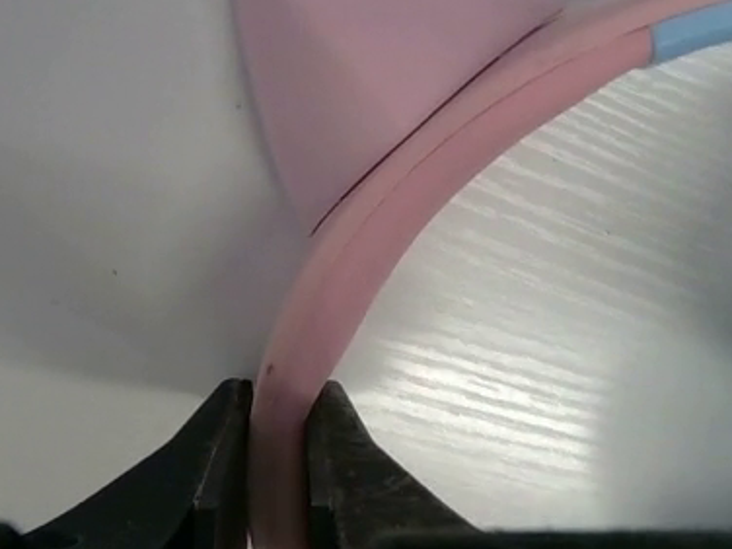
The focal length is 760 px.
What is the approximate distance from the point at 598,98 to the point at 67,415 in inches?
4.63

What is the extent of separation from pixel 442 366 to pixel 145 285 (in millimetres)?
60

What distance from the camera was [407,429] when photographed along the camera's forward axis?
15.7 centimetres

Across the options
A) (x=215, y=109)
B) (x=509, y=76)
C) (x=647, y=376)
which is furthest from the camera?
(x=647, y=376)

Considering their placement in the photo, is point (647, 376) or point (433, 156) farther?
point (647, 376)

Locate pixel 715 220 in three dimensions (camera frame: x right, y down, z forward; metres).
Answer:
(0.064, -0.010, 0.145)

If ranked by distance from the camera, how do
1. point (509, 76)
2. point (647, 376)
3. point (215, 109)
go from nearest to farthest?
point (509, 76) → point (215, 109) → point (647, 376)

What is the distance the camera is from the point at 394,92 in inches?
4.37

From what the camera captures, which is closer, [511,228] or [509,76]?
[509,76]

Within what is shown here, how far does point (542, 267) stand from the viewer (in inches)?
5.75

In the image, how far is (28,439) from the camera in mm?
152

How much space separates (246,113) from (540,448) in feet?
0.299

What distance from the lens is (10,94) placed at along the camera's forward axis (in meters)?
0.127

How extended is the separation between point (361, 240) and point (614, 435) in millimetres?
83

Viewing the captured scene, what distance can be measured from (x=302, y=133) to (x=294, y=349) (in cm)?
3.4

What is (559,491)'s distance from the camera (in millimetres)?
166

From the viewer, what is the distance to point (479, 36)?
11.3 centimetres

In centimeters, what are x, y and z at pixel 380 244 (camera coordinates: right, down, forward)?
(0.2, -0.4, 11.1)

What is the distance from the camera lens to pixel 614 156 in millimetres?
139

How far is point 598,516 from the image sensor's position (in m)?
0.169

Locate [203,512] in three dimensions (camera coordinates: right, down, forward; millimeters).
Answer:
(-18, 26, 82)

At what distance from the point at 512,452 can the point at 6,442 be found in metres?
0.106

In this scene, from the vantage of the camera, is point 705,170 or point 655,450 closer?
point 705,170
